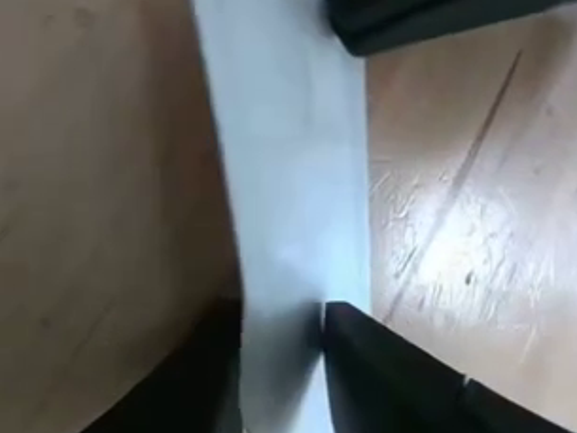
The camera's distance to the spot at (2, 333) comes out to 8 cm.
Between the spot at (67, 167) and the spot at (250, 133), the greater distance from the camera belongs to the spot at (250, 133).
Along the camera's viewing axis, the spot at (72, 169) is 8 cm out.
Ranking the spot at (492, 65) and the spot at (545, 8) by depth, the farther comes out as the spot at (492, 65).
